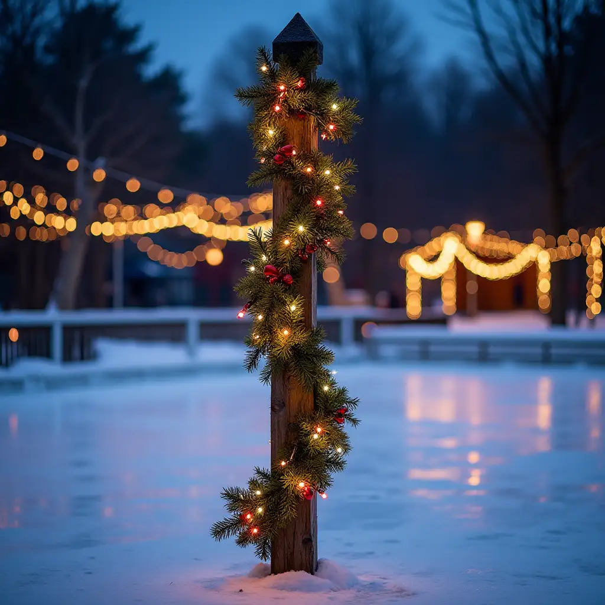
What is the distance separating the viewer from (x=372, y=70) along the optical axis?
43.5 m

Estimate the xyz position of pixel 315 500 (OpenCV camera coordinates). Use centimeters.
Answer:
(7, 114, 538)

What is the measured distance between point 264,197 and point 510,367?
11308mm

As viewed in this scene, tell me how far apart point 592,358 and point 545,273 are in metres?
14.8

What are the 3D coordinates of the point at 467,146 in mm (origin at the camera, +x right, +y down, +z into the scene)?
(5398, -5109, 30547)

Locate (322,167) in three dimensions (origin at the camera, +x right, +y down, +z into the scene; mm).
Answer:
(117, -775, 5367)

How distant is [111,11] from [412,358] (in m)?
15.3

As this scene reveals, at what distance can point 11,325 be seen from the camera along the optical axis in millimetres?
18547

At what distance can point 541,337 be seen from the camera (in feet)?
78.7

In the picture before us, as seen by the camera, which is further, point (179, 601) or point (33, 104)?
point (33, 104)

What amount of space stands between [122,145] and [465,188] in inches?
1390

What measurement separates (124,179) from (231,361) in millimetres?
11950

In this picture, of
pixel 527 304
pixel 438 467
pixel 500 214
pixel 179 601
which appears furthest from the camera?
pixel 500 214

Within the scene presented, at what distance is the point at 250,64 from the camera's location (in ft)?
185

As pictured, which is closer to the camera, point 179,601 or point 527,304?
point 179,601

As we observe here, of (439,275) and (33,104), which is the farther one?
(439,275)

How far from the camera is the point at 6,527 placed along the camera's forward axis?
23.1ft

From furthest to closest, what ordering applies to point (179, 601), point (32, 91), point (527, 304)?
point (527, 304) → point (32, 91) → point (179, 601)

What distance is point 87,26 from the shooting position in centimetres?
2947

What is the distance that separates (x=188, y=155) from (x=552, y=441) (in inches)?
1330

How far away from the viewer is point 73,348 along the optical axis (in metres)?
20.7

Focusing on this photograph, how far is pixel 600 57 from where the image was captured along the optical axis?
122 feet

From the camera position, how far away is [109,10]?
30.8m
